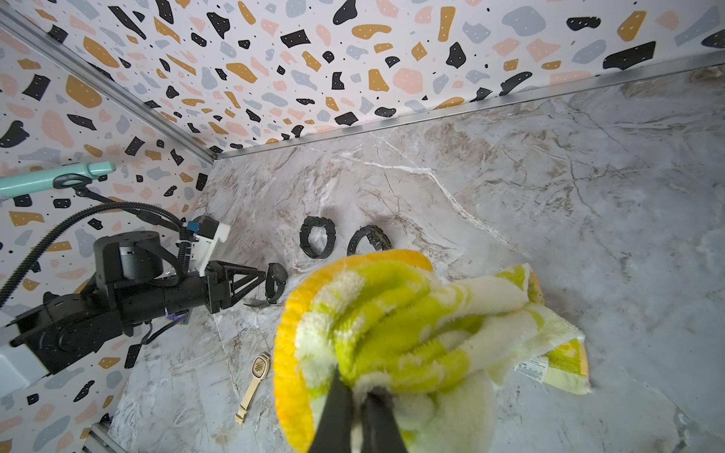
Depth reading at the spot at column 490, row 272?
1. 79.1 cm
2. 36.8 cm
Answer: 2
Tell me the distance between the camera and the spot at column 154, row 402.
1. 85.2 cm
2. 36.6 cm
3. 55.9 cm
4. 129.9 cm
Answer: 3
From where this photo was taken, how far away is the spot at column 453, row 378?
1. 9.2 cm
2. 5.3 cm
Answer: 1
how far between the spot at column 490, row 272 and the spot at column 258, row 144
1. 151.1 cm
2. 70.3 cm
Answer: 2
For this image, determine the depth of the spot at column 522, row 62.
1. 28.9 cm
2. 62.6 cm
3. 42.5 cm
Answer: 3
What's the distance from my viewpoint to the spot at column 168, row 373?
1. 101.1 cm
2. 57.3 cm
Answer: 2
please estimate depth for the spot at column 258, row 144
1. 77.4 cm
2. 37.3 cm
Answer: 1
